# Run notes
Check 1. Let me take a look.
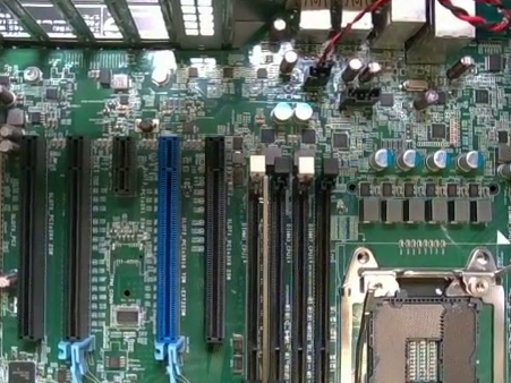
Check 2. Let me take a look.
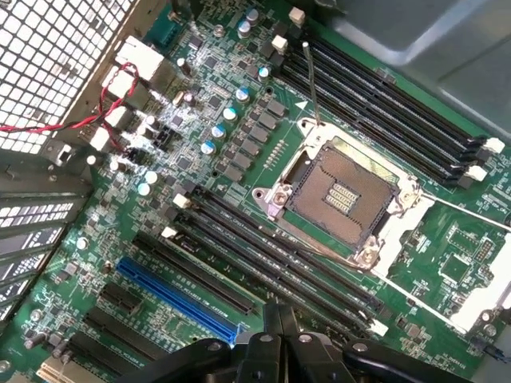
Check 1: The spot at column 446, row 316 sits 20.5 centimeters from the camera.
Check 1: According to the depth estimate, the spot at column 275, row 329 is 19.9 centimeters from the camera.
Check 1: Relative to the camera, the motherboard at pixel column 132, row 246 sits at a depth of 20.0 centimeters.
